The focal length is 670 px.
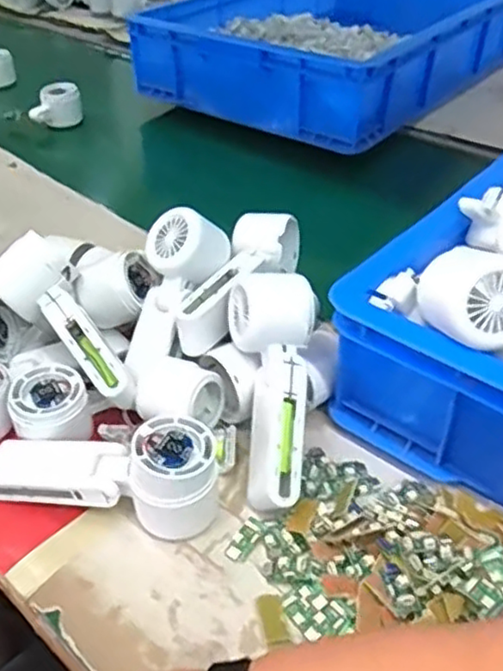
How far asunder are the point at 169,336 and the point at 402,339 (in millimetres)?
185

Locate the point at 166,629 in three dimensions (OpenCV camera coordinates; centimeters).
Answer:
(-5.2, 17.8, 41.0)

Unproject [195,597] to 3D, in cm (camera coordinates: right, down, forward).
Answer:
(-3.5, 16.4, 42.5)

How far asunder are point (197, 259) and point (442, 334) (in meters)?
0.197

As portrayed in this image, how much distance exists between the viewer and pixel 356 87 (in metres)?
0.795

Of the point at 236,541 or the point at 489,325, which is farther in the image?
the point at 236,541

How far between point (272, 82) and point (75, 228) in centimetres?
31.5

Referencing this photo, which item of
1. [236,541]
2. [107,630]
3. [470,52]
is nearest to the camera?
[107,630]

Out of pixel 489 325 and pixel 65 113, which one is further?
pixel 65 113

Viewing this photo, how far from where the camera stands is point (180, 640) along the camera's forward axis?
1.329ft

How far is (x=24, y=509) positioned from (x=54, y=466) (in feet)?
0.134

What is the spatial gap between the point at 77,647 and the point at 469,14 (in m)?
0.923

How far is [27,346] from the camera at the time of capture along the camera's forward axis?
1.849 ft

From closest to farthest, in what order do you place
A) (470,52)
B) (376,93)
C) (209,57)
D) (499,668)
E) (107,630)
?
(499,668) → (107,630) → (376,93) → (209,57) → (470,52)

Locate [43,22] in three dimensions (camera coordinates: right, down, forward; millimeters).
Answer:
(-414, -624, 1304)

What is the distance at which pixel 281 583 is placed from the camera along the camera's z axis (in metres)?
0.428

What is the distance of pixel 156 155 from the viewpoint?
42.07 inches

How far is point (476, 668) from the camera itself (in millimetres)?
276

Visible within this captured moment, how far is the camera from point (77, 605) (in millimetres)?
419

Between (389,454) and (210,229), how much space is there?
21.8cm

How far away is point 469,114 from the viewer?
0.952 metres

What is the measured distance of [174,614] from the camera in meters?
0.416

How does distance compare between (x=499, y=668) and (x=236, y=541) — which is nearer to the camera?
(x=499, y=668)
